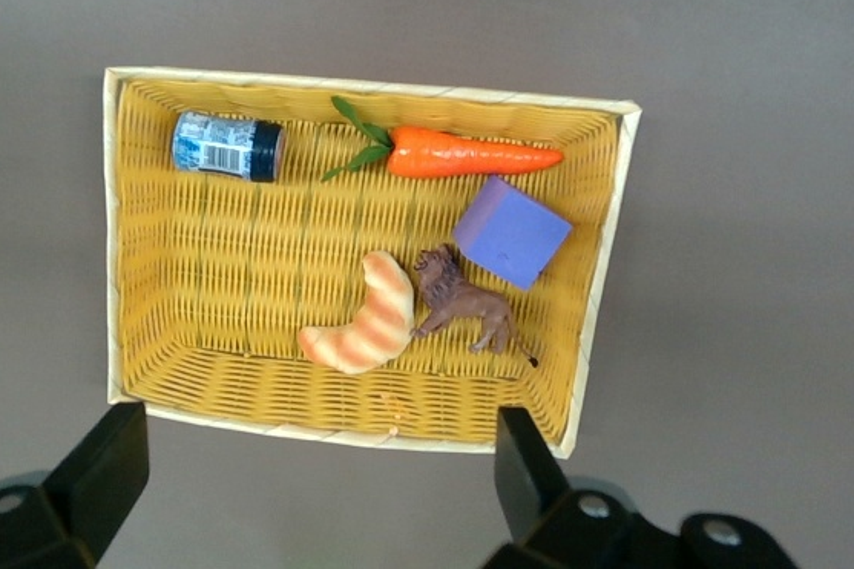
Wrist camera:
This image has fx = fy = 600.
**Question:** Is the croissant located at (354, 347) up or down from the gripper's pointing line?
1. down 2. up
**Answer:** 1.

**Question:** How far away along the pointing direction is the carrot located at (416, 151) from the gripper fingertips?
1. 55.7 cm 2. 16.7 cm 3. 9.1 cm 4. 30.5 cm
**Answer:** 4.

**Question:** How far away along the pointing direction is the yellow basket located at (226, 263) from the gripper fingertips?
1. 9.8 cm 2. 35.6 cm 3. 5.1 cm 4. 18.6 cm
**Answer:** 2.

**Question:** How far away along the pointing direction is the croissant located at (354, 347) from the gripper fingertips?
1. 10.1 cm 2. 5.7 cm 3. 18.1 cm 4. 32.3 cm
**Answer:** 4.

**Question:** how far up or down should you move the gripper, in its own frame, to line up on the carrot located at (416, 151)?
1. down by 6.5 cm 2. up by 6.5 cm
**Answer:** 2.

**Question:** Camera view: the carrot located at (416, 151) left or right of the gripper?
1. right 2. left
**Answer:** 1.

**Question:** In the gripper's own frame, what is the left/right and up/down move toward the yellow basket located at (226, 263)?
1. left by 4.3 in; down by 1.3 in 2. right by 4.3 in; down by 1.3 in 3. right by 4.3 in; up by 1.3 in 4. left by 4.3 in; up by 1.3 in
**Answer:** 1.

